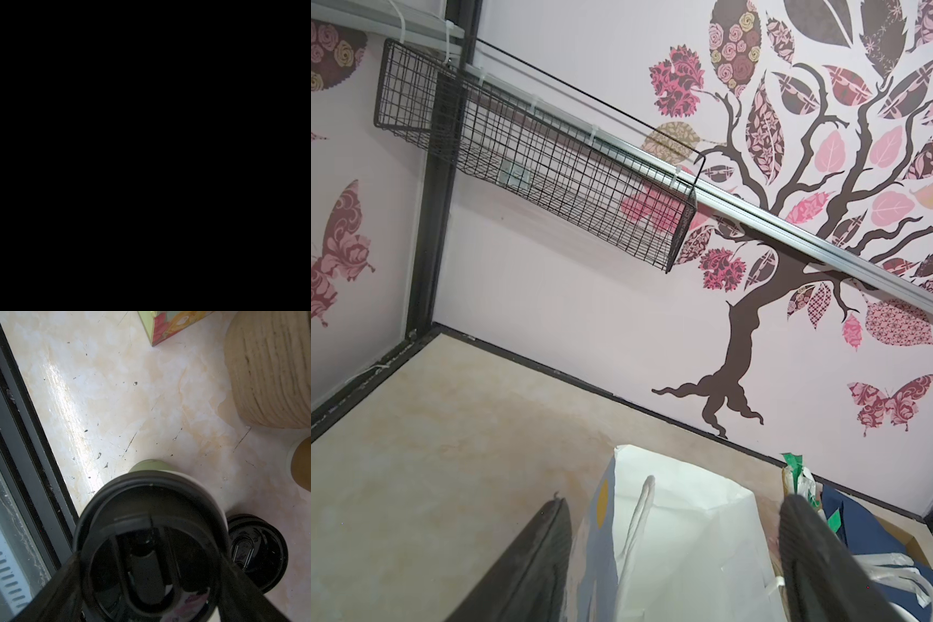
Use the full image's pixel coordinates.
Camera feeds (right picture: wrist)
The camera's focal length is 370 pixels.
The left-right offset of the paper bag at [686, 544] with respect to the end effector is 1.5cm to the right.
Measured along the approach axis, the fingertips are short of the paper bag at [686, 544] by 14.1cm.
